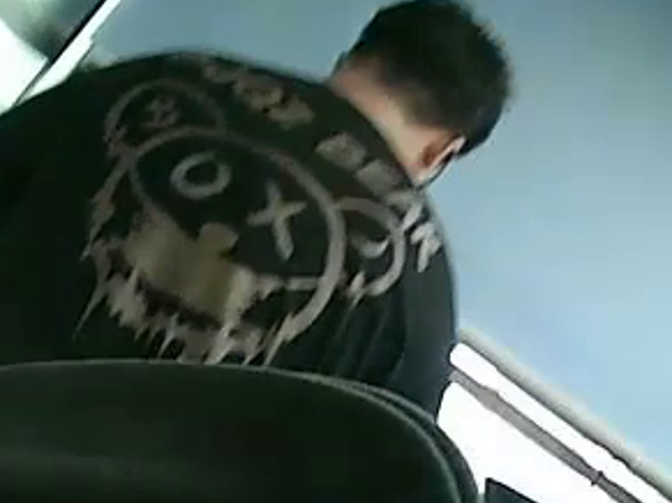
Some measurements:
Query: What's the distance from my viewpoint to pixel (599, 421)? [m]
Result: 2.41 metres
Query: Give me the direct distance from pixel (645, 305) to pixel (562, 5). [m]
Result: 0.74 metres
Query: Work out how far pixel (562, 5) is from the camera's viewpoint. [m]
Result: 2.47 metres
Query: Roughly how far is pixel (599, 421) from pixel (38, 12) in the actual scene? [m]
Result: 1.53 metres
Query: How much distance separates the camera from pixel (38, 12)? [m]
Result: 2.43 metres
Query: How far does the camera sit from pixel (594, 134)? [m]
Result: 2.45 metres
